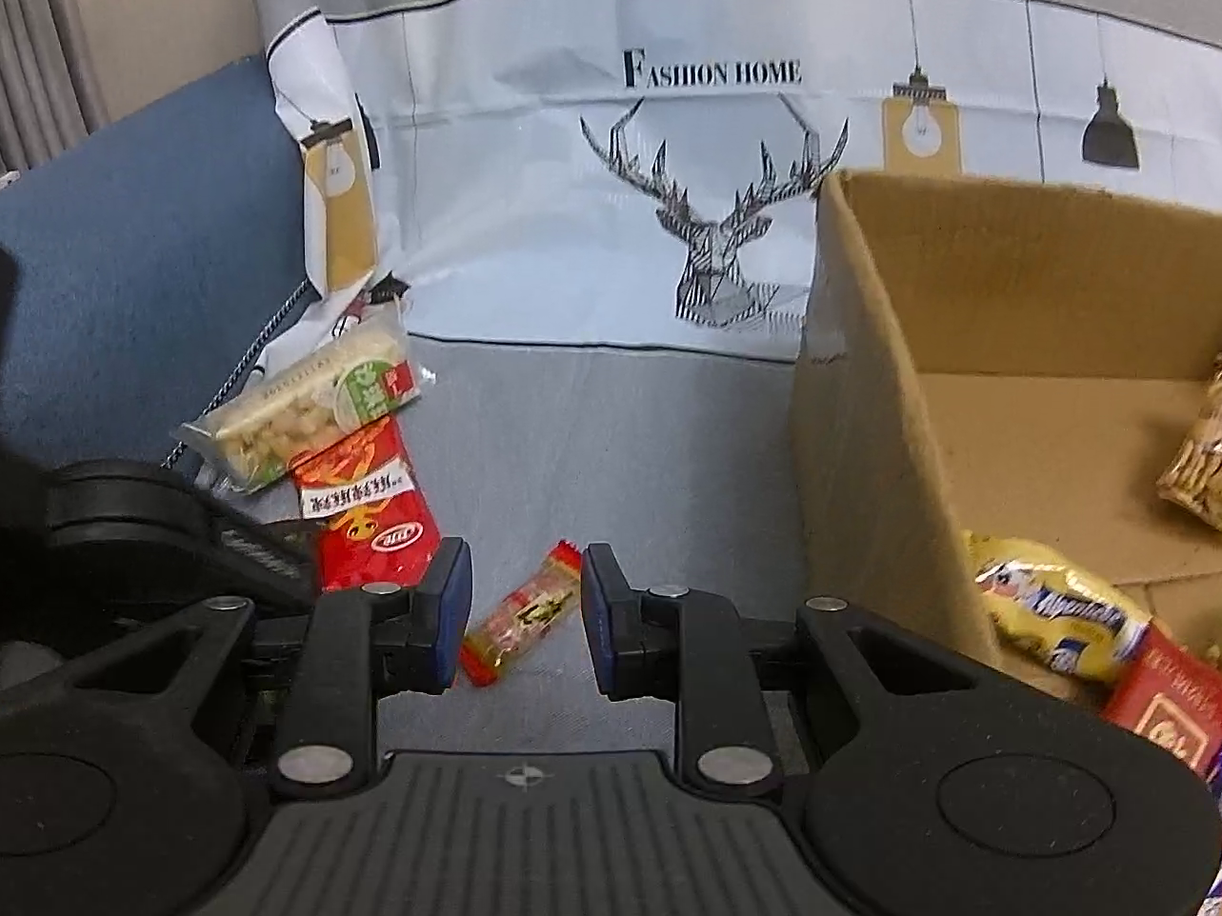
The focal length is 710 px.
Prompt: To get the blue cushion located at <153, 248> more centred, should the arm rotate the camera a bit left?
Response: Yes.

Prompt: Left or right: which direction should I push the pale pack located at <306, 410> to widen its gap from the photo's centre line?
Response: Left.

Prompt: Splitting the image down the middle, would the right piece hold less or more of the pale pack located at <306, 410> than the left piece?
Response: Less.

Prompt: If the goal is to get the red pack located at <368, 506> nearer the photo's vertical midline, should I tap its left or right side?
Response: Left.

